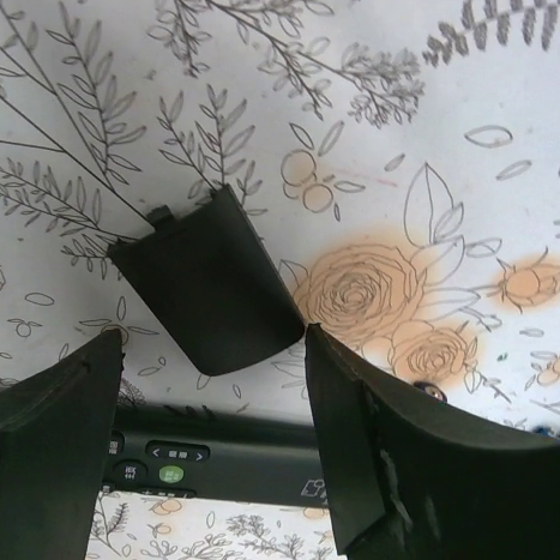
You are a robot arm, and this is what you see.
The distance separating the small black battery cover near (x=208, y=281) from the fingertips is 24 mm.
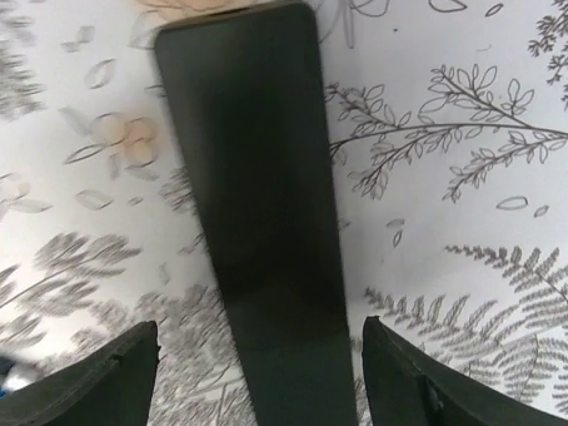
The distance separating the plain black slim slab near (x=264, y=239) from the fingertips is 29 mm.
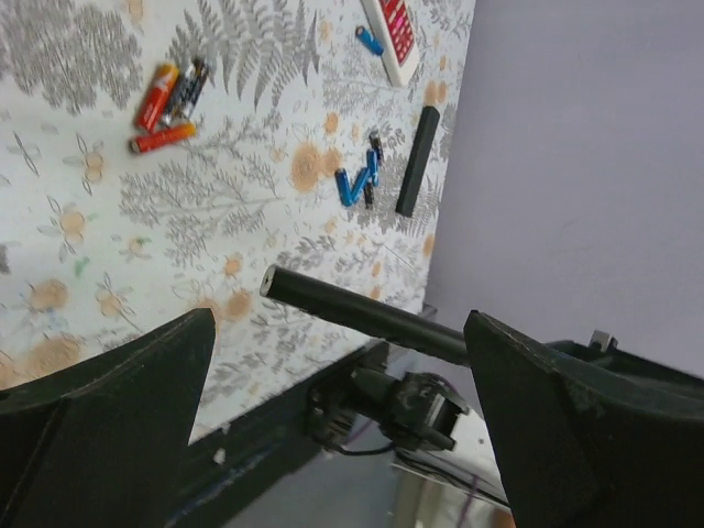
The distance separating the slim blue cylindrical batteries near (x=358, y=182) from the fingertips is 350 mm.
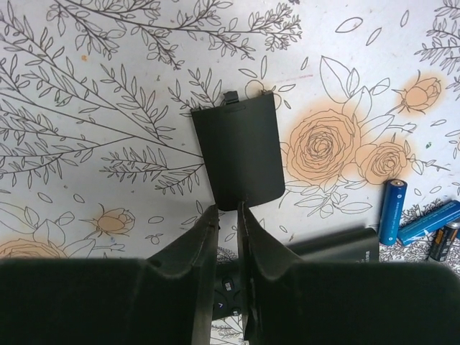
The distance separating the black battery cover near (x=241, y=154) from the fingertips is 33 mm.
